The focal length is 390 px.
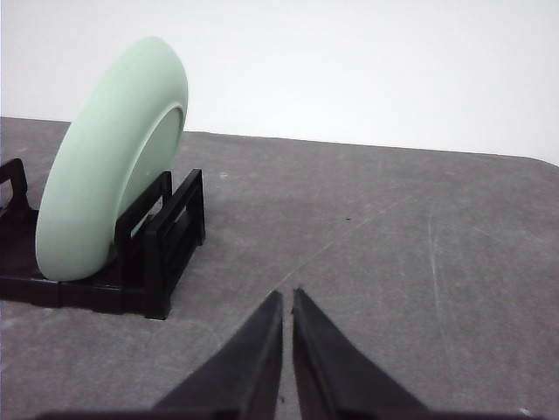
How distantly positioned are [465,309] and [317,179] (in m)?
0.28

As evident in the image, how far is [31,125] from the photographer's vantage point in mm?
684

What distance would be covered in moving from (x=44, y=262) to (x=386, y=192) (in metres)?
0.40

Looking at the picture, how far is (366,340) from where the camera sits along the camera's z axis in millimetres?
295

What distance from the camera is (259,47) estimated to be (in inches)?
25.25

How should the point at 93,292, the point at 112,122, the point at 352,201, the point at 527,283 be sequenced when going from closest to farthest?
the point at 112,122, the point at 93,292, the point at 527,283, the point at 352,201

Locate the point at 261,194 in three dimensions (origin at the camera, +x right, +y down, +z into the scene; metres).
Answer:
(-0.033, -0.018, 0.504)

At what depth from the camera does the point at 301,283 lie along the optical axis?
0.35 meters

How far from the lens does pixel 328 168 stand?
59.4cm

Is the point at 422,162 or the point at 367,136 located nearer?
the point at 422,162

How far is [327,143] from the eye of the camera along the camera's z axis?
695 mm

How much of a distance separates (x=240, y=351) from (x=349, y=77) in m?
0.63

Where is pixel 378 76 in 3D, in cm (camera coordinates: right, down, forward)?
(15.0, -21.7, 65.0)

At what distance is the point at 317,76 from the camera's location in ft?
2.15

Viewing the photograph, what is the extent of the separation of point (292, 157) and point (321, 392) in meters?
0.56

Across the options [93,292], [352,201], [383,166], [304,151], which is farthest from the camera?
[304,151]

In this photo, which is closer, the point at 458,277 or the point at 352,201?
the point at 458,277

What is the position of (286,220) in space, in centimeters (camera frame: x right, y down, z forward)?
(-0.1, 1.3, 44.9)

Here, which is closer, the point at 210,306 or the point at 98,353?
the point at 98,353

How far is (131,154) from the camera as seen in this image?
9.81 inches

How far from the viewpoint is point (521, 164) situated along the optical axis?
661 mm

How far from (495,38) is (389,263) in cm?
44.9

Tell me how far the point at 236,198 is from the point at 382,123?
12.95 inches
